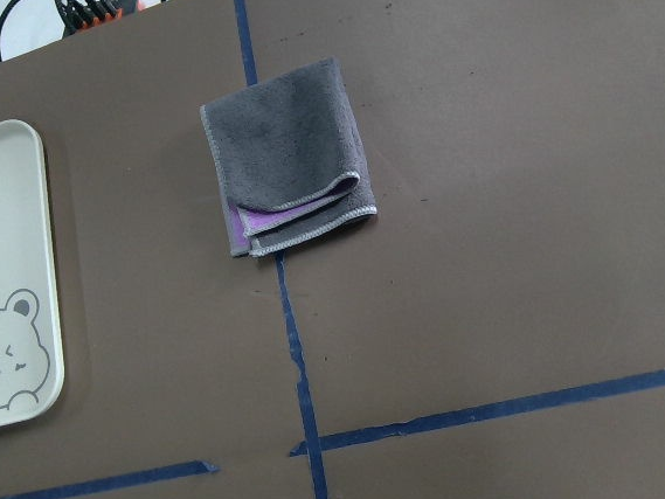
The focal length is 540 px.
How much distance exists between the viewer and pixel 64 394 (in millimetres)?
444

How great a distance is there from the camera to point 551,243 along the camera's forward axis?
37.1 cm

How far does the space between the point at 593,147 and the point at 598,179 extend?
0.023 meters

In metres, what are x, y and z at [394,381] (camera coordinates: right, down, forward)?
(0.044, 0.093, 0.380)

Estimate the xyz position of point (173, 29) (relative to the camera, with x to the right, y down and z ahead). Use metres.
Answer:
(-0.142, -0.196, 0.486)

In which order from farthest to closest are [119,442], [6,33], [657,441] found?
[6,33]
[119,442]
[657,441]

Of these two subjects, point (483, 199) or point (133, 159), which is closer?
point (483, 199)

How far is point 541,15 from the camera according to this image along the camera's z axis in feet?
1.323

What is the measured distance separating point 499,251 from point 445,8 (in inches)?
7.84

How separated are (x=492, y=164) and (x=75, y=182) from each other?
1.164ft

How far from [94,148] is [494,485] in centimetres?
42.1

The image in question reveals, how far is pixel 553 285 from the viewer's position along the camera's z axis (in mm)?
365

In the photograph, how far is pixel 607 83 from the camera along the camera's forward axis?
381 millimetres

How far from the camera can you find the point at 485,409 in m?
0.361

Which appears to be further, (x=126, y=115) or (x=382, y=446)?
(x=126, y=115)

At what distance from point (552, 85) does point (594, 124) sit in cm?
4.2

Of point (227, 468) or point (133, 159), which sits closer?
point (227, 468)

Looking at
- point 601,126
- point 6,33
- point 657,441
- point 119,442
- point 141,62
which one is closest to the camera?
point 657,441

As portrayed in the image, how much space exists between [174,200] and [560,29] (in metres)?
0.330

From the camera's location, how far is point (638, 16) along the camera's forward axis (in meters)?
0.385

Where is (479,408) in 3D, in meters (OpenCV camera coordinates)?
(0.099, 0.107, 0.362)

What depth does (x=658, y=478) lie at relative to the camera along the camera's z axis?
1.075 feet

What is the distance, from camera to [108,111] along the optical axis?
48.8 cm
